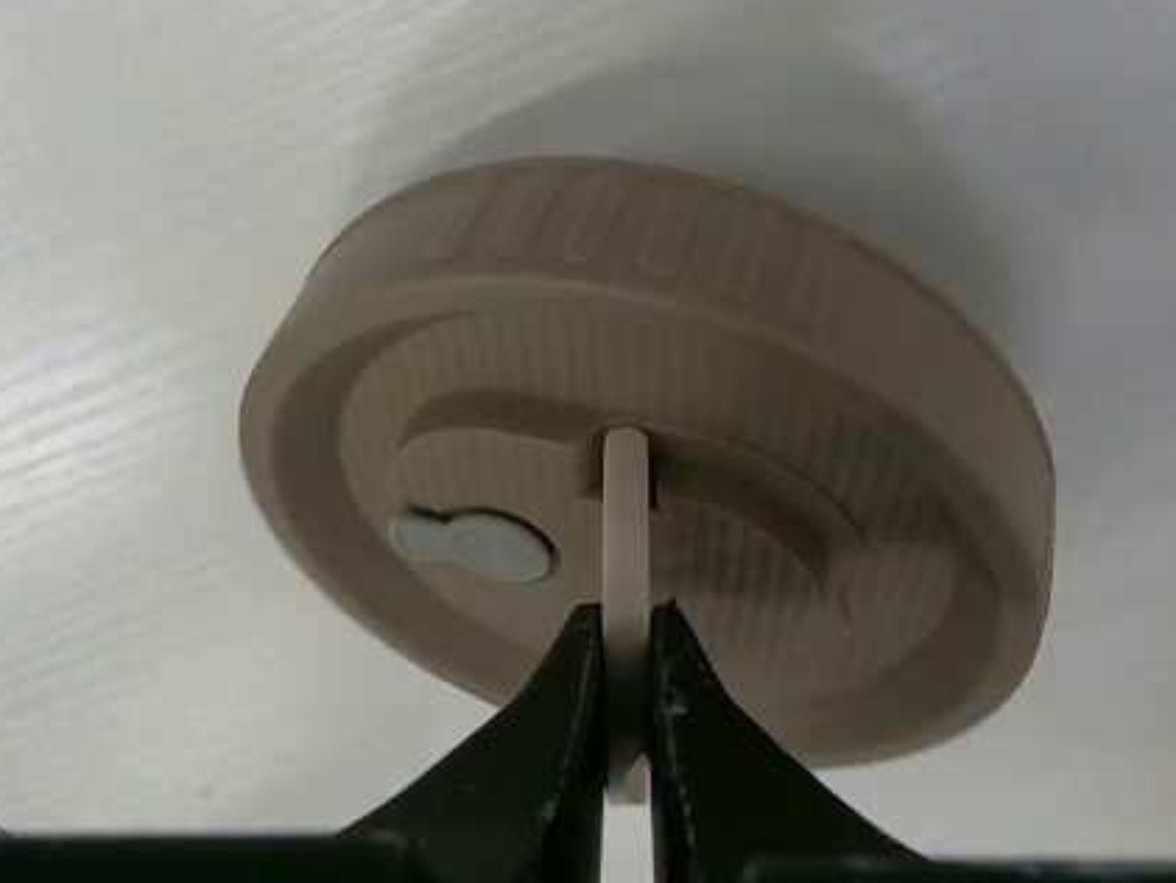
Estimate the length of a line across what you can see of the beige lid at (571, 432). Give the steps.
Actual size ≈ 10.1 cm
Edge pixels: (255, 372), (1050, 524)
Apparent size = √((1050 − 255)² + (524 − 372)²) = 809 px
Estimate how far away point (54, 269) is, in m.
0.17
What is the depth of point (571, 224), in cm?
11.5
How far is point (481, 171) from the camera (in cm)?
12.4
